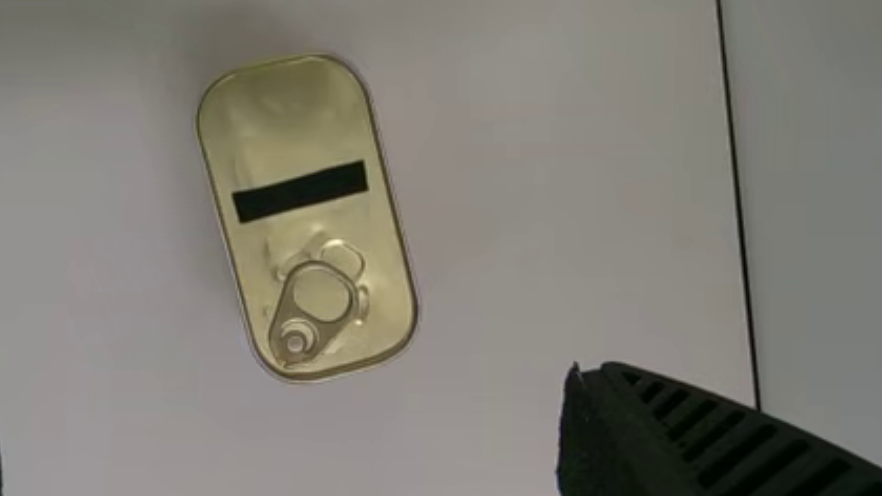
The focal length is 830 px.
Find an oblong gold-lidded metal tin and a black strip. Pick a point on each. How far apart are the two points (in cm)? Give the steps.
Oblong gold-lidded metal tin: pixel (286, 129), depth ≈ 25.8 cm
Black strip: pixel (339, 181), depth ≈ 26.2 cm
Offset across the image ≈ 2.3 cm
Depth offset = 26.2 − 25.8 = 0.4 cm
Distance = √(offset across the image² + depth offset²) = √(2.3² + 0.4²) = 2.3 cm
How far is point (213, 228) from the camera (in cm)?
30.2
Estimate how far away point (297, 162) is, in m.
0.26
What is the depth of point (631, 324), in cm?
33.1
